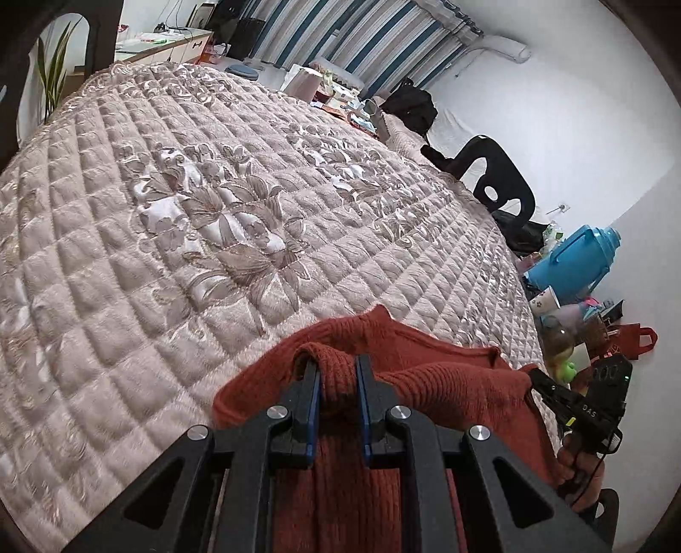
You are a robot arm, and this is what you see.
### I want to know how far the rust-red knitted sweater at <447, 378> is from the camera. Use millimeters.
152 mm

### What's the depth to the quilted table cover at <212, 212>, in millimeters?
159 mm

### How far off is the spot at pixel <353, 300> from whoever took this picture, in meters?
0.193 m

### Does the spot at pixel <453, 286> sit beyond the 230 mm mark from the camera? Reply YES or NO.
YES

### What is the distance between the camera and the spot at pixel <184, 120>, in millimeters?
183 mm

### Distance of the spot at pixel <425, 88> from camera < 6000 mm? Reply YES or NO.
YES

